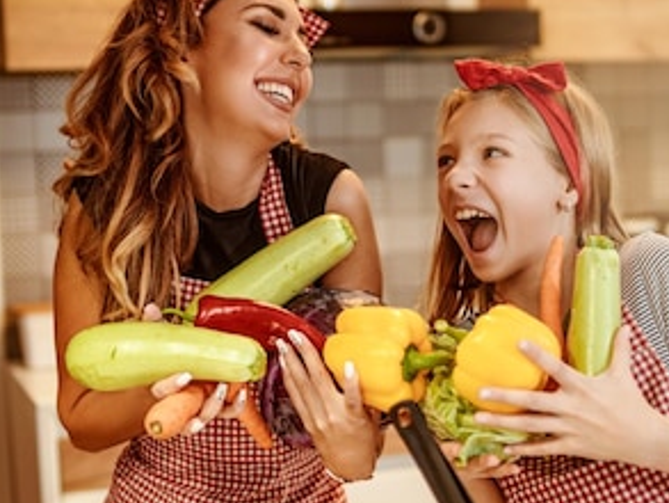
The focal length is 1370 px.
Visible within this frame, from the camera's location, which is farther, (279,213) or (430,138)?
(430,138)

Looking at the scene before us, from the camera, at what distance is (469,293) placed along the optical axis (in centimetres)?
172

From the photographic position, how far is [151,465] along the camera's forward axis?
190cm

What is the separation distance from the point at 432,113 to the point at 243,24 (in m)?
2.28

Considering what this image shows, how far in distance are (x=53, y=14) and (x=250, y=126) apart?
1.64 meters

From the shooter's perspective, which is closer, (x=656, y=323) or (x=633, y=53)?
(x=656, y=323)

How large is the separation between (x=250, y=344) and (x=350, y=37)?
2.15 meters

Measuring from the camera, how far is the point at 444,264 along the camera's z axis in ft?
5.65

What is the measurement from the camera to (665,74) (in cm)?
434

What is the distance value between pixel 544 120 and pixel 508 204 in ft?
0.36

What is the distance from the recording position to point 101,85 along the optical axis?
6.37 ft

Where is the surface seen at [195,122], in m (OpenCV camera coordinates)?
(-0.20, -0.18, 1.93)

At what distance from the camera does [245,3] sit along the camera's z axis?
6.04 ft

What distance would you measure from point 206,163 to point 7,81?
1.92 metres

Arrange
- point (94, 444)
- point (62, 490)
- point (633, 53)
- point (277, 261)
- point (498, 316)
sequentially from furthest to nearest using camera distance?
1. point (633, 53)
2. point (62, 490)
3. point (94, 444)
4. point (277, 261)
5. point (498, 316)

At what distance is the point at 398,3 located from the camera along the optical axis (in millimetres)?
3879

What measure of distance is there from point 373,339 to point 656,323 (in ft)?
1.29

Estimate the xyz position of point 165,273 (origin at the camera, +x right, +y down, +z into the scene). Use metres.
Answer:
(-0.23, 0.03, 1.87)

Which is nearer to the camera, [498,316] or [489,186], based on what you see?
[498,316]

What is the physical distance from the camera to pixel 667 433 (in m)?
1.37

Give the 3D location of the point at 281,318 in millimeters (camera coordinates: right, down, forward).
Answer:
(-55, 70, 1422)

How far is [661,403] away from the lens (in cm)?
151

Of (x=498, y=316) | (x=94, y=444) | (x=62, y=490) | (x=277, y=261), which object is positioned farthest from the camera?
(x=62, y=490)
